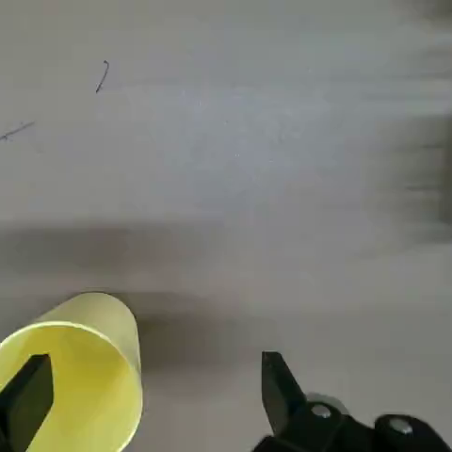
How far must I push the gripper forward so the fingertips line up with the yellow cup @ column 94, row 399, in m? 0.05 metres
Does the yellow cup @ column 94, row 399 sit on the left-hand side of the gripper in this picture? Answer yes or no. yes
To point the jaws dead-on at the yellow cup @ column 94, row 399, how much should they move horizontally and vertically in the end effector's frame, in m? left by 0.04 metres / down by 0.05 metres
